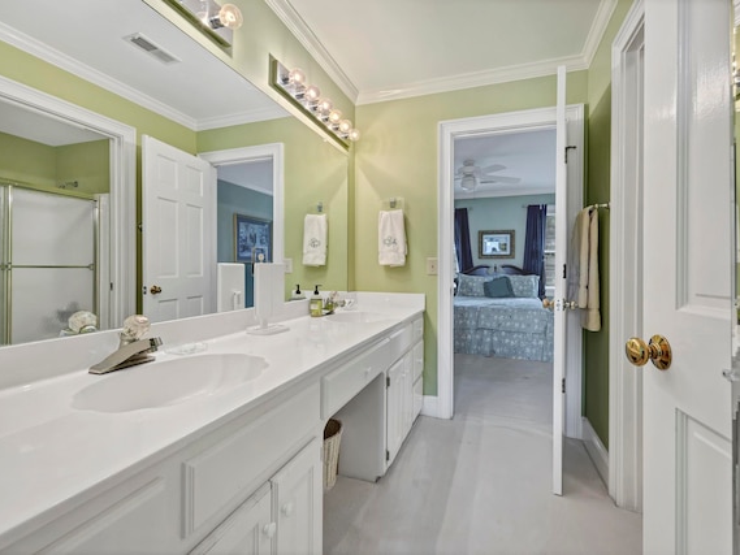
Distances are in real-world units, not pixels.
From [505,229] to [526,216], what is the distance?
39 centimetres

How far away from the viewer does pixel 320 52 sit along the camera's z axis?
85.6 inches

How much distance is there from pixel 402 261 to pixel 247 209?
48.1 inches

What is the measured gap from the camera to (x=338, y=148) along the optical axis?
8.17ft

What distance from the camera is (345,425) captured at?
1.82 meters

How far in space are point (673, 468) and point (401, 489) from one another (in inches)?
51.4

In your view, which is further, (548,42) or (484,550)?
(548,42)

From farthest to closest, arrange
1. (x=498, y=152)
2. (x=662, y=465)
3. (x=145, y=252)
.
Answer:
(x=498, y=152) > (x=145, y=252) > (x=662, y=465)

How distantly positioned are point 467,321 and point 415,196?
7.51 ft

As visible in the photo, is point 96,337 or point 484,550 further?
point 484,550

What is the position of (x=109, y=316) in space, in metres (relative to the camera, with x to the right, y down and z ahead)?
(-0.79, 0.12, 1.08)

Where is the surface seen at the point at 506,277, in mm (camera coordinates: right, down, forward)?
(2182, -5, 5624)

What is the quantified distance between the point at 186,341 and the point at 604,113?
235cm

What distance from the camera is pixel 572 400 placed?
2.32 metres

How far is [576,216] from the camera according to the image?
2222 millimetres

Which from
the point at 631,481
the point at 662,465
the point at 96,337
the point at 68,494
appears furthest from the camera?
the point at 631,481

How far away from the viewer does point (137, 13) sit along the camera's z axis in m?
1.13

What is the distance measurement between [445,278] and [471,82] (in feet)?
4.57

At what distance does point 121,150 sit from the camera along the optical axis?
1114mm

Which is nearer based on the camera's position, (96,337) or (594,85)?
(96,337)

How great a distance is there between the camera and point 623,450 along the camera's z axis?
165cm

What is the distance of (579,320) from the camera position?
7.45ft

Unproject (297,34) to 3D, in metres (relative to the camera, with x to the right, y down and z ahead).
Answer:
(-0.41, -1.36, 1.97)
